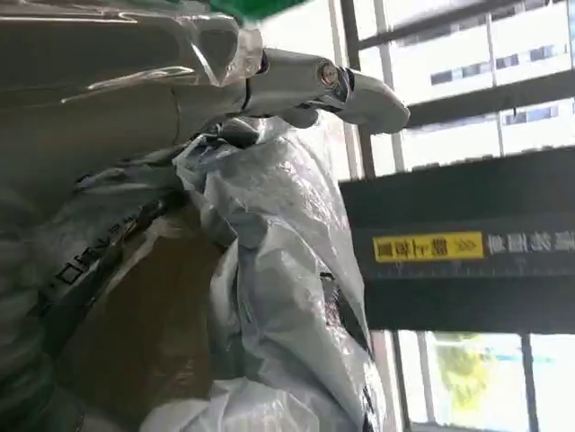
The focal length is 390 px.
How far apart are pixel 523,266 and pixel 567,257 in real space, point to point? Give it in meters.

Approximately 0.029 m.

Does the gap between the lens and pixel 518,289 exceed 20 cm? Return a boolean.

True

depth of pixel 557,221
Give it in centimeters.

The depth is 25.6 cm.

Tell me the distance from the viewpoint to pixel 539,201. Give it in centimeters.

26.1 cm from the camera.

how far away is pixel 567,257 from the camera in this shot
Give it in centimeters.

About 25.5 cm.

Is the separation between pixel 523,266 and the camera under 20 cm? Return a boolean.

False

